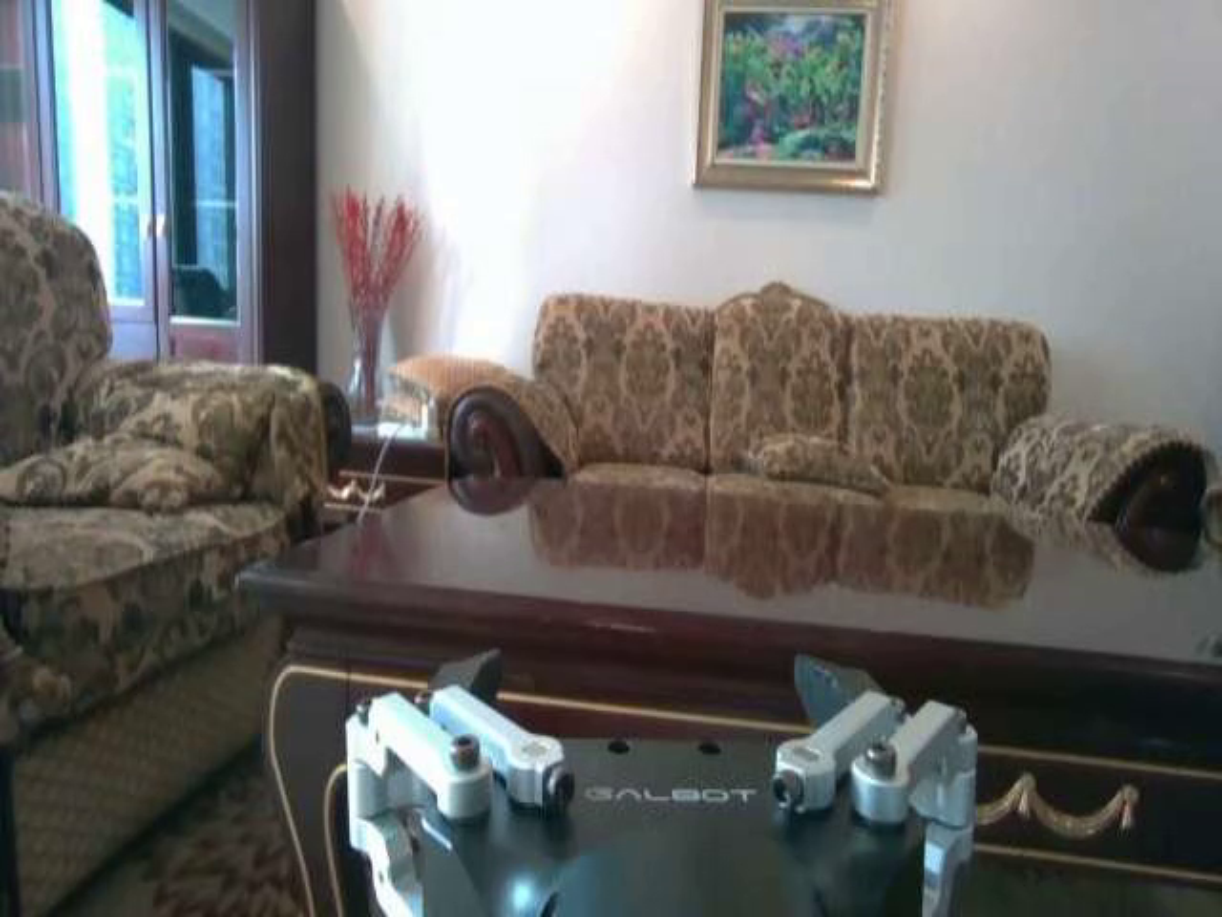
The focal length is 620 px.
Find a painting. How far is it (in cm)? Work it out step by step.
Pixel: (795, 71)
Opposite edges: (700, 88), (883, 97)
Apparent size = sqrt((883 - 700)^2 + (97 - 88)^2) = 183 px
True size: about 78.6 cm
Distance = focal length * true size / apparent size = 620 * 78.6 / 183 = 266.3 cm
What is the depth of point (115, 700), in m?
1.022
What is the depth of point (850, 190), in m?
2.692
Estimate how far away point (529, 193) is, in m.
2.849
